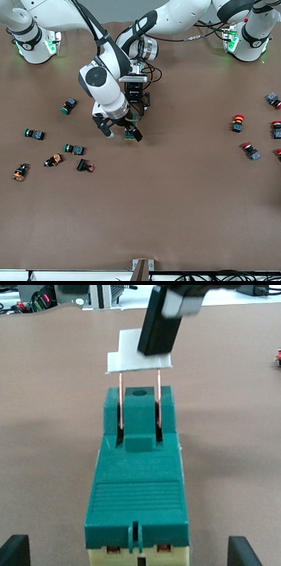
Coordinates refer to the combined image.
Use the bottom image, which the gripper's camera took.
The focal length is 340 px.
Give the fingertip-relative position of the raised white lever at (x=140, y=355), gripper frame.
a) right 0 inches, up 4 inches, forward 2 inches
b) right 0 inches, down 4 inches, forward 2 inches
Answer: a) right 0 inches, up 4 inches, forward 2 inches
